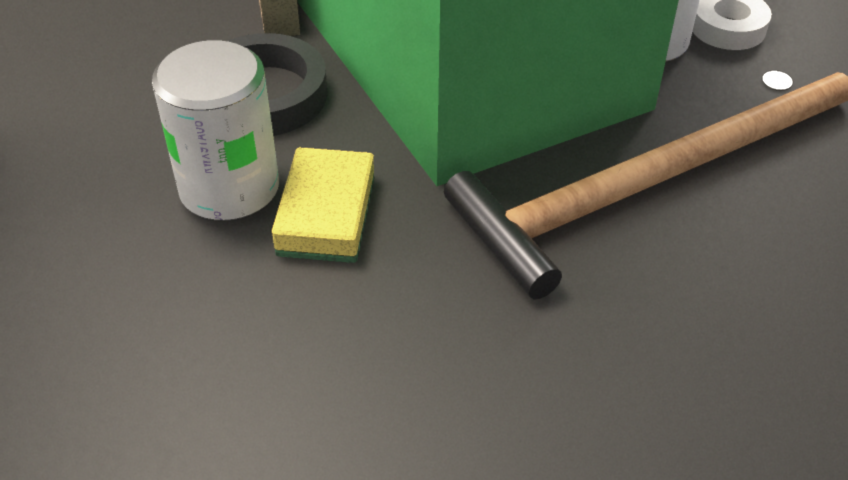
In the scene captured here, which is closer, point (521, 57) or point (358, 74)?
point (521, 57)

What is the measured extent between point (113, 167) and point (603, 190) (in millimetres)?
368

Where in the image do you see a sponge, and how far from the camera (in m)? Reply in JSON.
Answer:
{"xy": [324, 205], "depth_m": 0.701}

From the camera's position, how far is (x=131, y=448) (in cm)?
59.6

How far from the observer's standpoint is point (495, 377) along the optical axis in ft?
2.075

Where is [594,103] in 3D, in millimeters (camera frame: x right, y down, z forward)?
(131, -105, 774)

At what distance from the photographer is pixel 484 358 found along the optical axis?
643 mm

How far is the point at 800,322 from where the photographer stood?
2.178 ft

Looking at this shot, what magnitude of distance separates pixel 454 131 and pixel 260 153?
0.139 metres

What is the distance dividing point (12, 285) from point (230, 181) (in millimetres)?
163

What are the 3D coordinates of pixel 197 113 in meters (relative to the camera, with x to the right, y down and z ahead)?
(-0.146, -0.082, 0.649)

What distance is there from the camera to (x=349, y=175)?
722mm

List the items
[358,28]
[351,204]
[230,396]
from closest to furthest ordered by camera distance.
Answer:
[230,396] < [351,204] < [358,28]

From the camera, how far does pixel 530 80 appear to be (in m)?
0.723

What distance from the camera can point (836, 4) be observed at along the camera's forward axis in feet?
3.021

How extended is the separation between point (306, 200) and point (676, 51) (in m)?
0.355

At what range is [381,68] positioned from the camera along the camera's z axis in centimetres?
77.5

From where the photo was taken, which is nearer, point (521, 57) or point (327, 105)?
point (521, 57)
